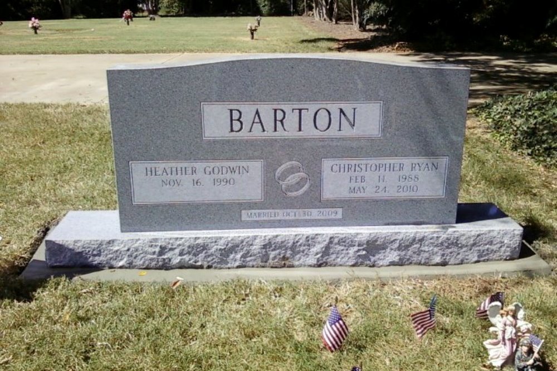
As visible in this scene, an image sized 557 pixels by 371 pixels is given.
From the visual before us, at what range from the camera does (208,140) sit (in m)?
3.66

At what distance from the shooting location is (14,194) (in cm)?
529

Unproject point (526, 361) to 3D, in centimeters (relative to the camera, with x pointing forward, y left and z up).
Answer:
(261, -119, -84)

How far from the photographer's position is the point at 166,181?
12.2 feet

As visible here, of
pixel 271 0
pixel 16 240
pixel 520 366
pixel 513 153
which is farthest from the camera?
pixel 271 0

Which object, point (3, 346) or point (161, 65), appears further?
point (161, 65)

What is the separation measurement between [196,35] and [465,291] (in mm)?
24427

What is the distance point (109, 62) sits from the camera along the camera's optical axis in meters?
15.2

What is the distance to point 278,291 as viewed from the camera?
353 centimetres

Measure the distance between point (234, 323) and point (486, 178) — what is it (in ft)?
12.0

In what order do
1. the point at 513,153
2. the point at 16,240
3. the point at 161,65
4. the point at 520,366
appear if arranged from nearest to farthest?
the point at 520,366 < the point at 161,65 < the point at 16,240 < the point at 513,153

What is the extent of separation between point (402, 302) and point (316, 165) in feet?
3.52

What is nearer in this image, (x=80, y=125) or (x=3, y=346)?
(x=3, y=346)

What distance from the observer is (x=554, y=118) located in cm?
663

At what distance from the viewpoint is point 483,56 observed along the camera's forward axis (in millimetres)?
16844

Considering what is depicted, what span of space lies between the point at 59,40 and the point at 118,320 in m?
23.0

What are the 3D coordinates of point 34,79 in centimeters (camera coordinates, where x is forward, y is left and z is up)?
(1246, 556, 243)

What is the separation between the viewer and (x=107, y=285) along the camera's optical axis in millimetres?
3543

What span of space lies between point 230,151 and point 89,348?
4.97ft

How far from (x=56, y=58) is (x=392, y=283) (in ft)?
51.2

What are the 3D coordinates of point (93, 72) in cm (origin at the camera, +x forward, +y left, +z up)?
(1354, 458, 282)

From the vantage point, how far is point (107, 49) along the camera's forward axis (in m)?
18.4

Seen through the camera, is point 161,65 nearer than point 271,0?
Yes
